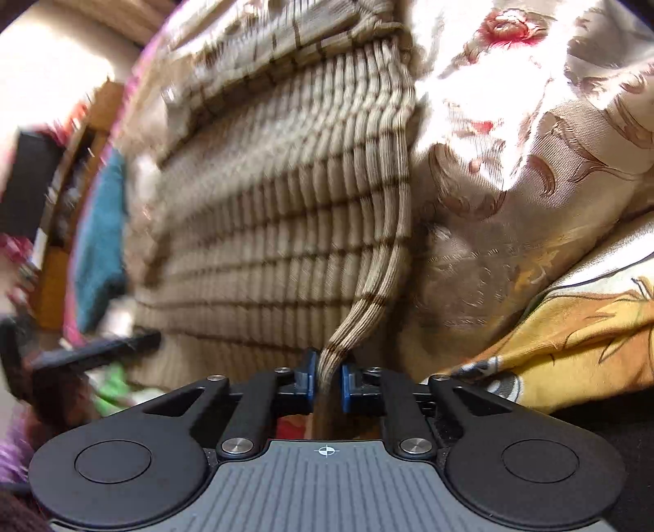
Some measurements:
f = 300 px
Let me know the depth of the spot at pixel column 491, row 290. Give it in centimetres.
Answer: 11.5 cm
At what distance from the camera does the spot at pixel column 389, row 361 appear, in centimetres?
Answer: 15.1 cm
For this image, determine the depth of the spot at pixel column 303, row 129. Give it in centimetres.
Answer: 19.5 cm
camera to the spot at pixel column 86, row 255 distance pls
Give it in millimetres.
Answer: 429 mm
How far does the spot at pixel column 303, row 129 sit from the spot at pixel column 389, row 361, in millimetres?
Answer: 162 mm
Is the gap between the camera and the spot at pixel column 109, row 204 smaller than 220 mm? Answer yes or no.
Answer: No
